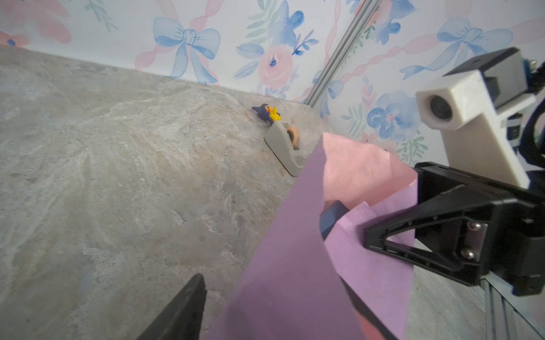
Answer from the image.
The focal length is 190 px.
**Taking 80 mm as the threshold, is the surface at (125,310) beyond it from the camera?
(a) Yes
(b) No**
(a)

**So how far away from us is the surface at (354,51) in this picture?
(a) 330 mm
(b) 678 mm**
(b)

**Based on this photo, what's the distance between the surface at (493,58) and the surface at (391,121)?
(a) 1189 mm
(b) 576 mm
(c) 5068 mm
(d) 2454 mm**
(b)

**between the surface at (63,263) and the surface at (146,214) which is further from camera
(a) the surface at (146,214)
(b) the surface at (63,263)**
(a)

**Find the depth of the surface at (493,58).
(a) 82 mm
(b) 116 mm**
(b)

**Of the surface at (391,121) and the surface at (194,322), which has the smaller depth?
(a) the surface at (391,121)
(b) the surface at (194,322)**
(b)

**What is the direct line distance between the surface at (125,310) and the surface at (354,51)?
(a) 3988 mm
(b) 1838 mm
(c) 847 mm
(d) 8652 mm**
(c)

